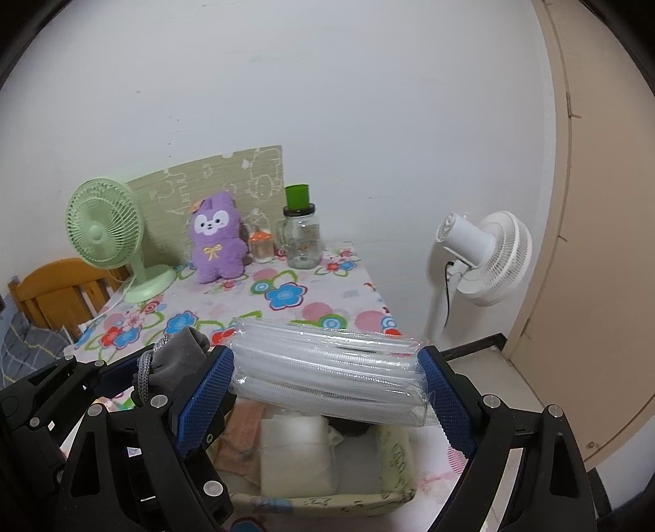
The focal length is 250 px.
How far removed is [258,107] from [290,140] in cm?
12.3

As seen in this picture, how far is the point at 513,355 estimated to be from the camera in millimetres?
1023

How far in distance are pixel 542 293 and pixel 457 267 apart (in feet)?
2.060

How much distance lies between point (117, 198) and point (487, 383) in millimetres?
1550

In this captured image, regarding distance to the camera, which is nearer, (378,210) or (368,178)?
(368,178)

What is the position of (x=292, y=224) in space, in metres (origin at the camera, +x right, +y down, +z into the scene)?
(-0.072, -0.119, 0.532)

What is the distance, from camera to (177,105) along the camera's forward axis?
0.447 m

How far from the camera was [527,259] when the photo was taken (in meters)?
0.479

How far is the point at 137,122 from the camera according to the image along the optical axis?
0.436m

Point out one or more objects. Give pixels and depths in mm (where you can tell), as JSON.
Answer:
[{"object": "bench", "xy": [335, 287], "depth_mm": 506}, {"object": "clear plastic packet", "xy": [327, 368]}, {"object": "white folded cloth", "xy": [294, 454], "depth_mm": 188}, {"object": "pinkish cloth", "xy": [241, 438], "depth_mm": 226}, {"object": "green desk fan", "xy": [106, 233]}, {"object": "cream fabric basket", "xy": [393, 450], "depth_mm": 157}]

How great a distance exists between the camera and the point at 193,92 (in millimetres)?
439

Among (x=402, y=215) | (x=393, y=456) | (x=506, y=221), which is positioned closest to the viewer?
(x=393, y=456)

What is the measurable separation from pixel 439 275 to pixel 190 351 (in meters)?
0.867

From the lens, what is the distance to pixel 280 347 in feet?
0.373

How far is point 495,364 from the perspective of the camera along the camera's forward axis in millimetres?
1081

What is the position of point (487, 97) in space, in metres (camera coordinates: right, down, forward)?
(0.517, -0.582, 0.516)

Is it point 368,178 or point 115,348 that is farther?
point 368,178

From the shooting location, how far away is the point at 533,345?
883mm
